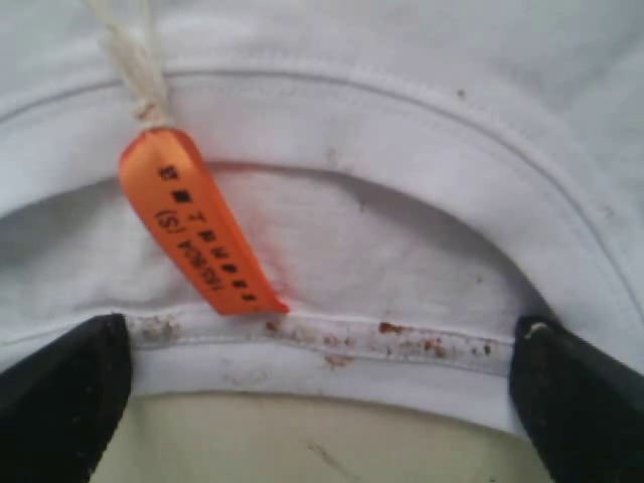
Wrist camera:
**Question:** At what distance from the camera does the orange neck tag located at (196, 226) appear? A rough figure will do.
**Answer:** Approx. 87mm

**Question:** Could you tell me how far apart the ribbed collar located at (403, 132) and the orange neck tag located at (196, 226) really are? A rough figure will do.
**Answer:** Approx. 40mm

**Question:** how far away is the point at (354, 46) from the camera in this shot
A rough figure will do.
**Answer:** Approx. 80mm

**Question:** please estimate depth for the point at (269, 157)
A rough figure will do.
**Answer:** Approx. 86mm

